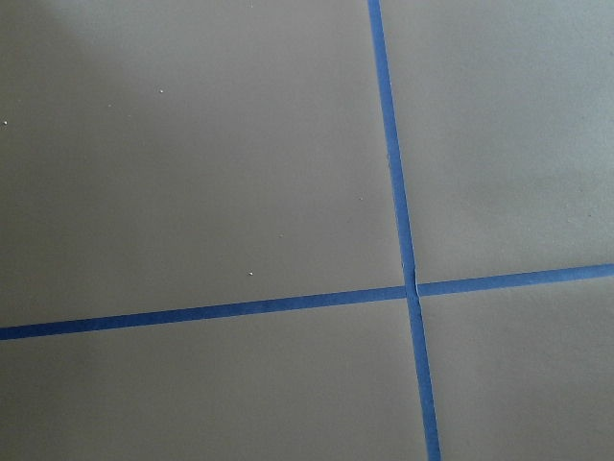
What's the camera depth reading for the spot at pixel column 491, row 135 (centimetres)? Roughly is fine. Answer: In this image, the depth of the spot at pixel column 491, row 135 is roughly 38 centimetres.
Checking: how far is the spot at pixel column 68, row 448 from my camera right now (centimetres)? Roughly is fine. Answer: The z-distance from the camera to the spot at pixel column 68, row 448 is 36 centimetres.
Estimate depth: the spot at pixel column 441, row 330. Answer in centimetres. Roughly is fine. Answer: Relative to the camera, the spot at pixel column 441, row 330 sits at a depth of 36 centimetres.
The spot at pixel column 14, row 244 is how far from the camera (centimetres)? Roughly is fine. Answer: Measured from the camera, the spot at pixel column 14, row 244 is 38 centimetres away.
